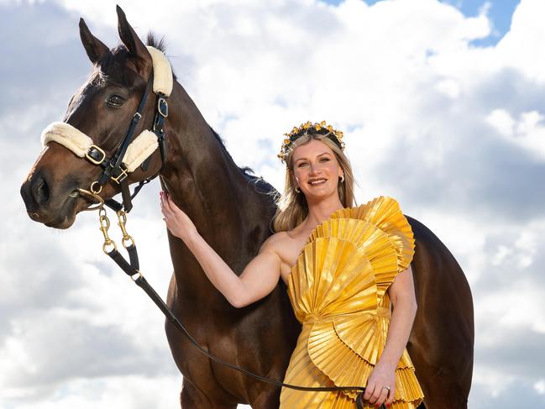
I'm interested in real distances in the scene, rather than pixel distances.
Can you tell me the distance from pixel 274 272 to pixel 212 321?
556 mm

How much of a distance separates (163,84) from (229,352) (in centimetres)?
154

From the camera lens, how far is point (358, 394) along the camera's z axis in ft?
12.5

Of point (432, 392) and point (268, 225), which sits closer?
point (268, 225)

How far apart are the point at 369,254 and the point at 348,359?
532 mm

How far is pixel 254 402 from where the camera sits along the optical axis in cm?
454

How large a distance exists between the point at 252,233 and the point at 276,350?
719 millimetres

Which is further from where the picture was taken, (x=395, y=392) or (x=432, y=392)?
(x=432, y=392)

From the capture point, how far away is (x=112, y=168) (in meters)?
4.13

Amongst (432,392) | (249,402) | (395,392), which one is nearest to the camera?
(395,392)

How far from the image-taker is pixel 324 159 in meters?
4.41

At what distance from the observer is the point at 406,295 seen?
402cm

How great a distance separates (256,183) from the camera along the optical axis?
505 cm

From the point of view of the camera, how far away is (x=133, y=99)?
4254 millimetres

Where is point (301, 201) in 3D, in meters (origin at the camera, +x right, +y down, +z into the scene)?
(0.17, -0.02, 4.67)

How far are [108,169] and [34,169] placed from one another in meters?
0.37

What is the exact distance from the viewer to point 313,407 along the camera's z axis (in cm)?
386

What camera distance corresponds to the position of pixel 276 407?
4.47 m

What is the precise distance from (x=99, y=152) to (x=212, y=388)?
1570mm

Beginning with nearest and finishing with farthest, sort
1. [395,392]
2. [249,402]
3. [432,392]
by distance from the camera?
[395,392] < [249,402] < [432,392]

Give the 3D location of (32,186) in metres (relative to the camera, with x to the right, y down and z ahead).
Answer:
(-1.16, -0.09, 3.89)

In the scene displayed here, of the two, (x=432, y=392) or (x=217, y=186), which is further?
(x=432, y=392)

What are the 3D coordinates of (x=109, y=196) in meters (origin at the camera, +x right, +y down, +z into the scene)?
(-0.86, -0.04, 4.22)
